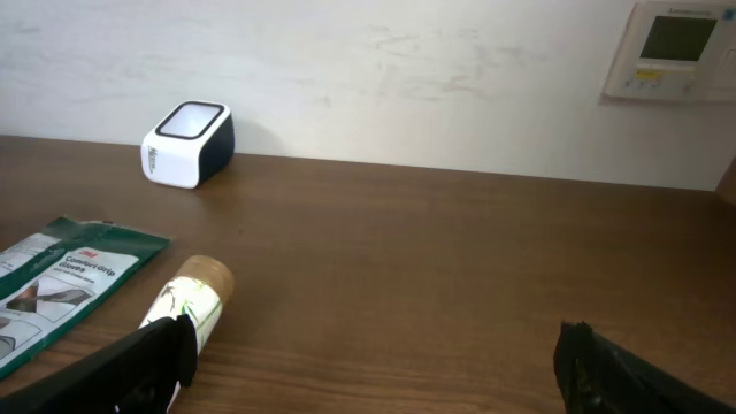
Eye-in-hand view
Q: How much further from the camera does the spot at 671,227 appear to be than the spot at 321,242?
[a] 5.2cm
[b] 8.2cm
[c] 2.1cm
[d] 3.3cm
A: b
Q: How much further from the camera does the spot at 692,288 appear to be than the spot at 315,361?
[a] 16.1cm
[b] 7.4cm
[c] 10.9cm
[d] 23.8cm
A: c
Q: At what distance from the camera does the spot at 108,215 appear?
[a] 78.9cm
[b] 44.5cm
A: b
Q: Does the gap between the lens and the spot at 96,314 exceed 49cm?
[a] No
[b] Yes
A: a
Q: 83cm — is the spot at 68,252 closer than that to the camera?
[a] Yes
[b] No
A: a
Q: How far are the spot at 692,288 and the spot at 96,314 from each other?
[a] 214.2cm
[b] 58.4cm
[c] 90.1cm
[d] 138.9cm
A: b
